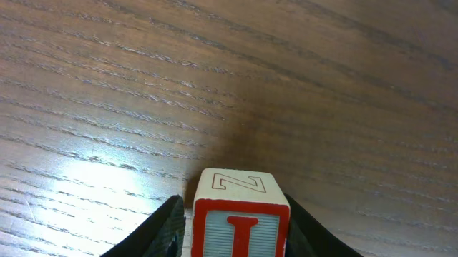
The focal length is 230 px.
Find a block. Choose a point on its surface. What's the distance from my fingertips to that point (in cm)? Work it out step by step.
Where the fingertips would meet: pixel (226, 212), depth ≈ 9.5 cm
Block: pixel (240, 210), depth ≈ 7.3 cm
Forward = object depth - fingertip depth = 7.3 - 9.5 = -2.2 cm
Right of the fingertips ≈ 0.5 cm
Down from the fingertips ≈ -0.9 cm
Total distance = √(forward² + right² + down²) = √((-2.2)² + 0.5² + (-0.9)²) = 2.4 cm
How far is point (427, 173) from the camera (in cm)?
10.1
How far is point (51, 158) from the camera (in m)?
0.10
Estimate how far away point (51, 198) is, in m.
0.10
